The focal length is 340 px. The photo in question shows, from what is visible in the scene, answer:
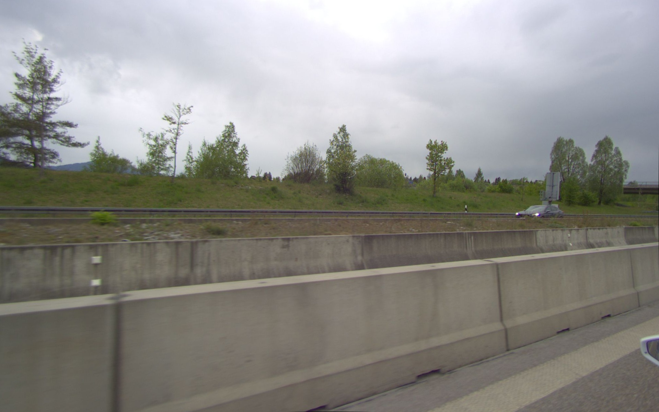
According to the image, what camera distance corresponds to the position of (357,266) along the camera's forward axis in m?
7.22

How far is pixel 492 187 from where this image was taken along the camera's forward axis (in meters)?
74.1

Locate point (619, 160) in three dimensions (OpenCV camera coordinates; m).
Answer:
(62.74, -10.03, 73.90)

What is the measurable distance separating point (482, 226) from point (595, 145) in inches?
3352

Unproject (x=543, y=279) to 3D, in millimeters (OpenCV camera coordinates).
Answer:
(2591, 830, 4132)

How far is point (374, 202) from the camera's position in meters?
32.8

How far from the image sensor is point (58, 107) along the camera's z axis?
2145 centimetres

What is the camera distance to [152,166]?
94.8 ft

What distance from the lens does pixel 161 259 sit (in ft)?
17.5

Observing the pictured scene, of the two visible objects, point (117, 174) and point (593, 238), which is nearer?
point (593, 238)

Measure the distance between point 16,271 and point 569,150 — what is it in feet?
292

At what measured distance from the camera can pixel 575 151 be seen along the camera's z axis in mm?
72435

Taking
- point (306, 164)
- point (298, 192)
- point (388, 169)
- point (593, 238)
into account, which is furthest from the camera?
point (388, 169)

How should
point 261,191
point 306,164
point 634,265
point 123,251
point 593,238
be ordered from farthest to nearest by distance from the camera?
point 306,164
point 261,191
point 593,238
point 634,265
point 123,251

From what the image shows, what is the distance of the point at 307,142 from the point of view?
36.9 m

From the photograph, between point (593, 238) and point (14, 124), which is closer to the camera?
point (593, 238)

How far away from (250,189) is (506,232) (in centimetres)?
2225

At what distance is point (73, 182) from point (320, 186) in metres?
20.0

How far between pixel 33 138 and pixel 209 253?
27091 millimetres

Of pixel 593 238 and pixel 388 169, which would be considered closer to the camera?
pixel 593 238

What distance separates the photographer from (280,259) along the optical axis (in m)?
6.37

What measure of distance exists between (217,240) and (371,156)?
48680 mm

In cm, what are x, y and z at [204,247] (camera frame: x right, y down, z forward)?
(-216, 63, 570)
